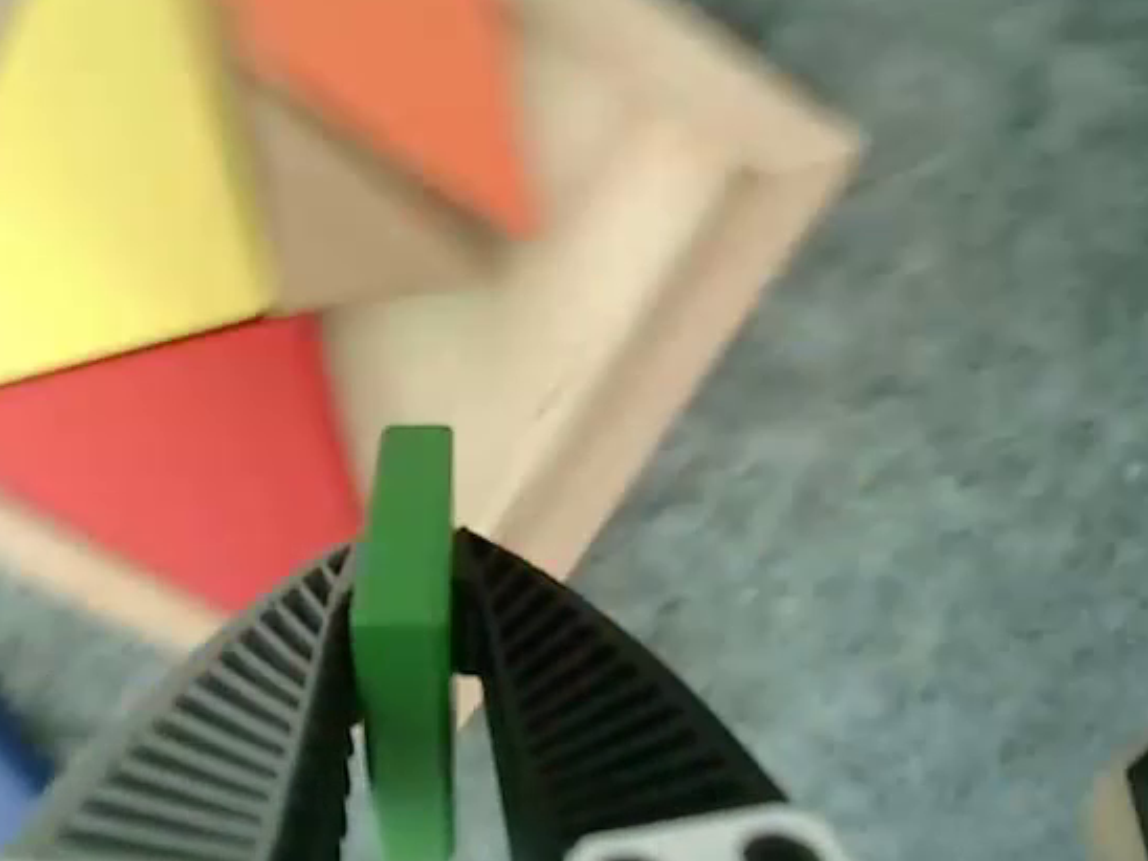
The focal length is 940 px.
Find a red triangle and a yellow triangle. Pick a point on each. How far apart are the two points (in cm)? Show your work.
Red triangle: pixel (137, 443), depth ≈ 14.7 cm
Yellow triangle: pixel (74, 210), depth ≈ 13.7 cm
Offset across the image ≈ 3.4 cm
Depth offset = 14.7 - 13.7 = 1.0 cm
Straight-line distance = sqrt(offset across the image^2 + depth offset^2) = sqrt(3.4^2 + 1.0^2) = 3.5 cm
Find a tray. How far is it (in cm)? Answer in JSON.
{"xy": [767, 135], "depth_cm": 13.5}
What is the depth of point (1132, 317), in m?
0.152
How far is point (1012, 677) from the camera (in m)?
0.171
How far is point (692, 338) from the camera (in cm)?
14.4
